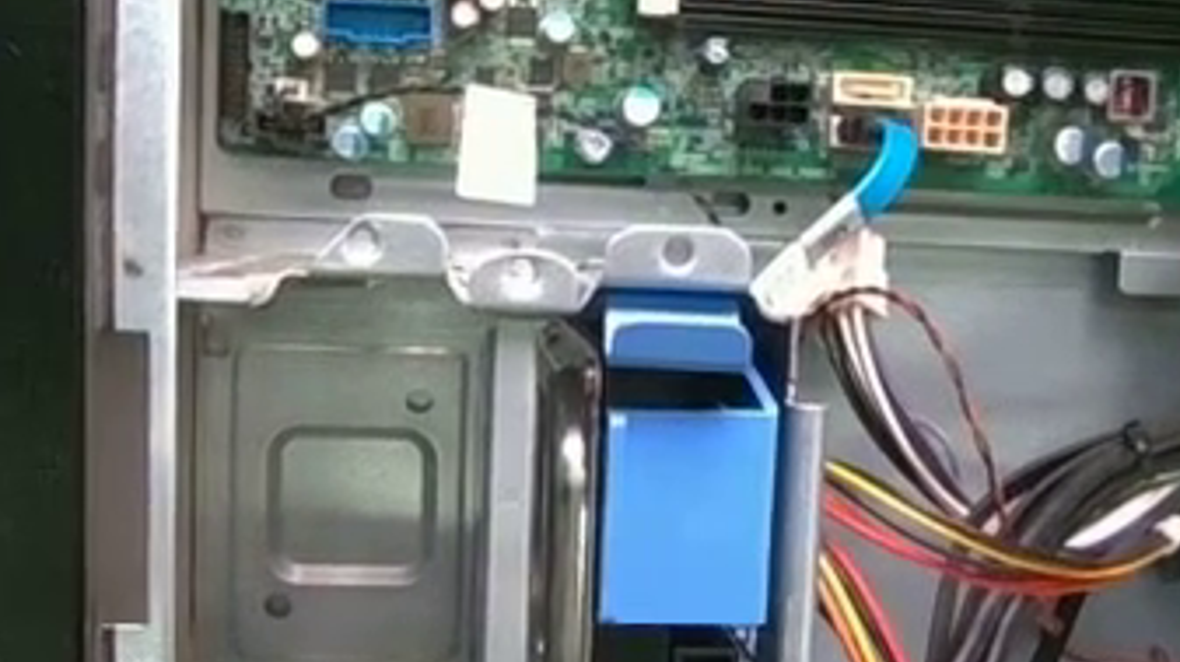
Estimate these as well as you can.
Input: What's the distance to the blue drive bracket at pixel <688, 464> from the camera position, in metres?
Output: Close to 0.167 metres.
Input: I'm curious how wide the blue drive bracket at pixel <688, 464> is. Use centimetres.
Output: Around 2.1 centimetres, I'd say.
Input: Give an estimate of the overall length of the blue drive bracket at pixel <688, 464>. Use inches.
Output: That's around 1.6 inches.
